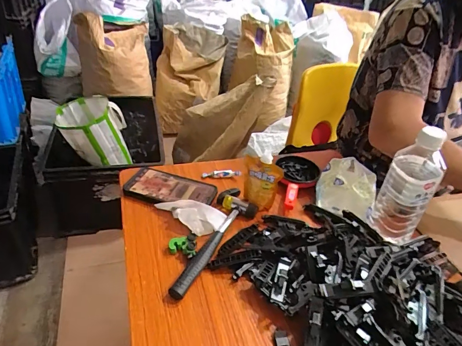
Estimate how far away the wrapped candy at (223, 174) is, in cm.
68.9
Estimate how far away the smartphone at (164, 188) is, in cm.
63.0
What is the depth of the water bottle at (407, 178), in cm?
52.7
